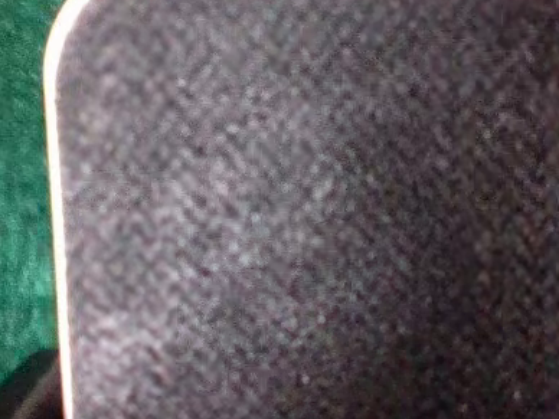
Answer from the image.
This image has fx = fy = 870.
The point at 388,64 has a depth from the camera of 3.3 inches.
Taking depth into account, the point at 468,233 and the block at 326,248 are 0.6 inches apart.
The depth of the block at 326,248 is 3.5 inches.
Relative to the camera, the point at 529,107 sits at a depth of 3.4 inches.
